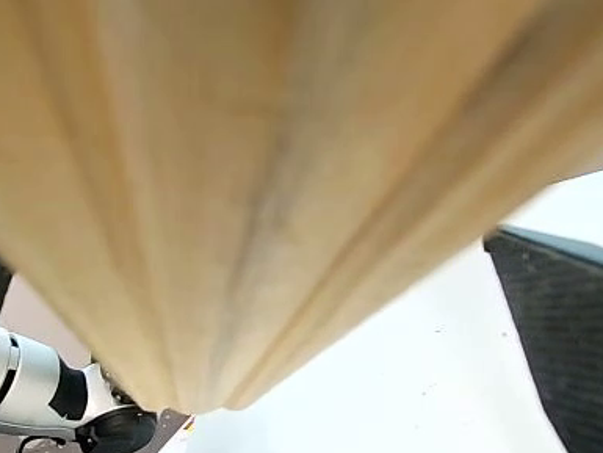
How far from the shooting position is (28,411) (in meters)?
0.420

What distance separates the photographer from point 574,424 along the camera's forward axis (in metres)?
0.077

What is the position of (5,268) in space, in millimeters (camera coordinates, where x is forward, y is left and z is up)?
(88, 56, -8)

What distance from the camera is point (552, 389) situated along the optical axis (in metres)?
0.082

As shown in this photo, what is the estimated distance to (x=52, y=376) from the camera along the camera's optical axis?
43.5 centimetres

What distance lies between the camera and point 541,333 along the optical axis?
85mm

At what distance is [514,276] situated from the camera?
0.092 meters

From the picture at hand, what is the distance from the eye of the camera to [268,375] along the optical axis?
0.130 meters

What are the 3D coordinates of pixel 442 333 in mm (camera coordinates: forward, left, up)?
(556, -159, -120)

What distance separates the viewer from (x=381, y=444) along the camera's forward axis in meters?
0.448

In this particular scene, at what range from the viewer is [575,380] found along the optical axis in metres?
0.076
